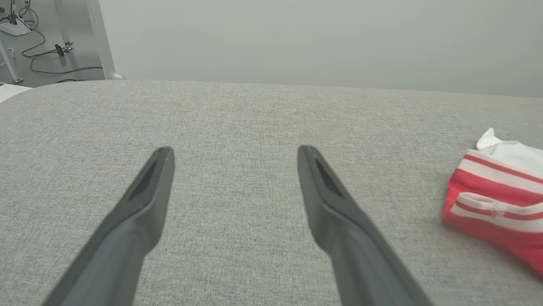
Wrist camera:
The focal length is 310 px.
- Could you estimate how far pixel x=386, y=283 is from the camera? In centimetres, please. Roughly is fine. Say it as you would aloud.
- Six centimetres
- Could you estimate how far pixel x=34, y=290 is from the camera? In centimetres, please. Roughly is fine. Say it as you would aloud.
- Sixteen centimetres
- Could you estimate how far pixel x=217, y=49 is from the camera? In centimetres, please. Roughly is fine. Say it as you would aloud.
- Fifty-nine centimetres
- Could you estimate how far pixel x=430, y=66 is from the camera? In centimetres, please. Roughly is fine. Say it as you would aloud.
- Sixty-one centimetres
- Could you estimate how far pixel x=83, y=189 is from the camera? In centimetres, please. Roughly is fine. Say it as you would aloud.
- Twenty-two centimetres
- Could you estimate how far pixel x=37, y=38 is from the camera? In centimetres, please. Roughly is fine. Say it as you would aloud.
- One hundred forty centimetres
